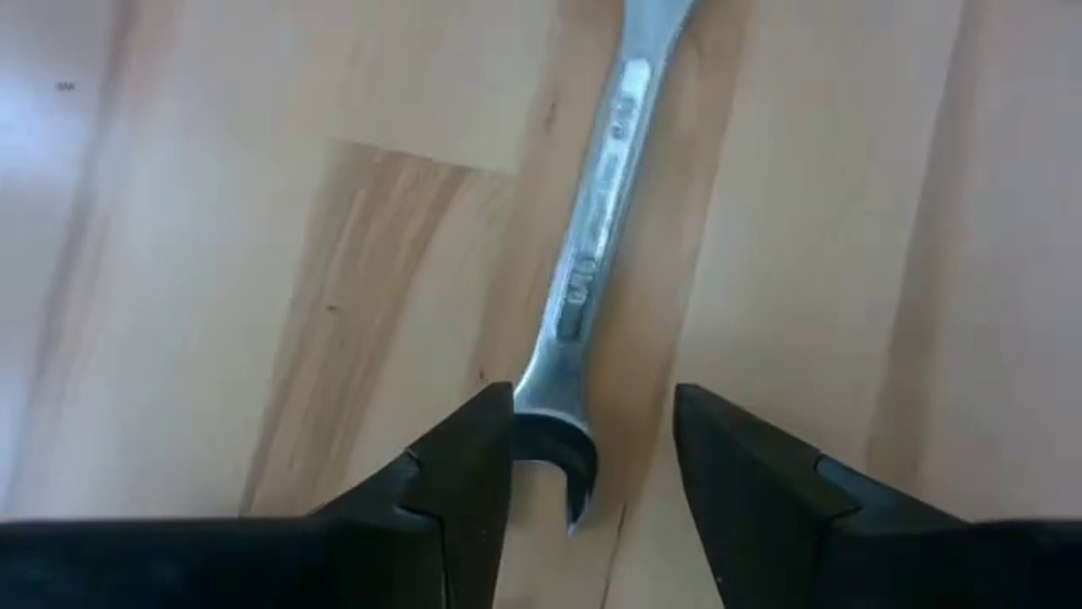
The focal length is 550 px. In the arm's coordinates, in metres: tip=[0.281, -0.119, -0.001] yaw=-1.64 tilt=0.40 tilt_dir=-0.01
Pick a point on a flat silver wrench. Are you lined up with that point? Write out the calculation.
Flat silver wrench: at (590, 269)
Going straight down, the gripper lands at: (594, 401)
Gap right in the image ≈ 0.000 m
Gap up in the image ≈ 0.028 m
Image right, in the arm's axes = (cos(yaw), sin(yaw)) = (cos(-1.64), sin(-1.64)) = (-0.069, -0.998)
Image up, in the arm's axes = (-sin(yaw), cos(yaw)) = (0.998, -0.069)
Move = gap right × image right + gap up × image up = 0.000 × (-0.069, -0.998) + 0.028 × (0.998, -0.069) = (0.028, -0.002) m
Target = tip + move = (0.281, -0.119) + (0.028, -0.002) = (0.309, -0.121) m
Distance to move = √(0.028² + (-0.002)²) = 0.028 m
Lined up (within 0.02 m)? 0.028 ≥ 0.02, so no
